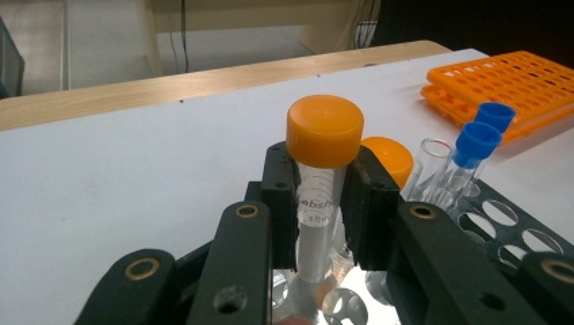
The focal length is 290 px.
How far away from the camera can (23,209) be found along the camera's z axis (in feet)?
0.713

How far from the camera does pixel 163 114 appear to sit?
12.73 inches

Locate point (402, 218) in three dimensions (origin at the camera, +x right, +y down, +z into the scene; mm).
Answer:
(28, 14, 72)

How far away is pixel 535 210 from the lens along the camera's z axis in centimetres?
27.9

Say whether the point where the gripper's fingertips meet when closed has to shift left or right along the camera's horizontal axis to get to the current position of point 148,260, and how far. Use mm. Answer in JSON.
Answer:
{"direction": "left", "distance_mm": 39}

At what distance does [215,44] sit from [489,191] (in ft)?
7.218

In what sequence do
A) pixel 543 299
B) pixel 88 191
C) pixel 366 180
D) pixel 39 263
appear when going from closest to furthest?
pixel 543 299 < pixel 366 180 < pixel 39 263 < pixel 88 191

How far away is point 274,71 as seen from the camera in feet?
1.552

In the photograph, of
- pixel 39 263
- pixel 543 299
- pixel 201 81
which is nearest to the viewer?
pixel 543 299

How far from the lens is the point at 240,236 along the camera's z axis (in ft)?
0.211

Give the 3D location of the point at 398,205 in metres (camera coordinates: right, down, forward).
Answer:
(0.030, 0.011, 0.079)

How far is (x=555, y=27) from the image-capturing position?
0.928 m

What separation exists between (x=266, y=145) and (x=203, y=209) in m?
0.099

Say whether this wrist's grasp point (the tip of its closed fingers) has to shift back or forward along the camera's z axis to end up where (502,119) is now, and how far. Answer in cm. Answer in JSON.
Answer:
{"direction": "forward", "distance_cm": 3.3}

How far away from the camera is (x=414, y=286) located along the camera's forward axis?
0.232ft

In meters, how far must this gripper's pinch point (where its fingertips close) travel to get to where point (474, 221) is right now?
0.111

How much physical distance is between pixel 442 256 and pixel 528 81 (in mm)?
453

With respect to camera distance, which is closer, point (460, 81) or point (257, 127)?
point (257, 127)

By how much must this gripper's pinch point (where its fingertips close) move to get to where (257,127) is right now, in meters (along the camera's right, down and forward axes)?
(-0.042, -0.040, 0.215)

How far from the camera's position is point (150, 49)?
146.8cm

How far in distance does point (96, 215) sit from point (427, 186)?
227mm

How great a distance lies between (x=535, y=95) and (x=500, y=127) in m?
0.294

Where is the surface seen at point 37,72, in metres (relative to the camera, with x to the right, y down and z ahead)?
(-1.376, -0.497, 1.609)

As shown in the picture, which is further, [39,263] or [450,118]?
[450,118]

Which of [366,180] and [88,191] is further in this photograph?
[88,191]

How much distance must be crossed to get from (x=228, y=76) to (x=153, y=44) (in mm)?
1195

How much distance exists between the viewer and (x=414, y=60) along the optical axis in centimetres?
53.1
